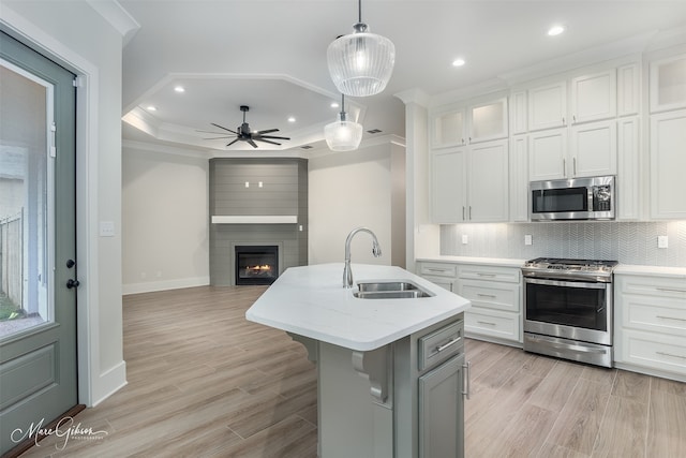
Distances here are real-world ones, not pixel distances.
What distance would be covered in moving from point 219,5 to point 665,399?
4.33m

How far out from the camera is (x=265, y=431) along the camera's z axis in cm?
207

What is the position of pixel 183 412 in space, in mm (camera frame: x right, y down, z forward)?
(-1075, 1237, 2291)

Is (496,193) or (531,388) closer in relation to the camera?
(531,388)

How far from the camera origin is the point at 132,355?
10.7ft

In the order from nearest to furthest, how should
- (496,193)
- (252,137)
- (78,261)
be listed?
(78,261) < (496,193) < (252,137)

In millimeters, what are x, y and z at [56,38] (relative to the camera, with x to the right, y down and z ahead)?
(-1754, -1167, 2076)

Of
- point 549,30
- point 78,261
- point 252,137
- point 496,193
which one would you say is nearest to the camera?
point 78,261

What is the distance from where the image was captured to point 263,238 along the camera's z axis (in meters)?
7.32

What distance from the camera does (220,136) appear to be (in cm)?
669

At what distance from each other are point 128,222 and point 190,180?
1451 mm

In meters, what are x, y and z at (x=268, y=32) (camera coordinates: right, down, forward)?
(-0.64, -1.68, 2.90)

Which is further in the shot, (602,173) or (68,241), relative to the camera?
(602,173)

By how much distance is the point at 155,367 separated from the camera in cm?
302

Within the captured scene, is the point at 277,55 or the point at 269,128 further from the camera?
the point at 269,128

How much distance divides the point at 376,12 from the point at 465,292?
2.86 m

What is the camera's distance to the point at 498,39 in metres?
3.00

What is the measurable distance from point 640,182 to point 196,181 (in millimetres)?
7121

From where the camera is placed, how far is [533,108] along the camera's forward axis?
355 cm

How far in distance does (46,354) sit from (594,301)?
162 inches

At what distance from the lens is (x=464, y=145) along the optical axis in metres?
4.03

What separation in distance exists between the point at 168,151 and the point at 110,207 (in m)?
4.73

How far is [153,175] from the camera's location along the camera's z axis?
6.56 meters
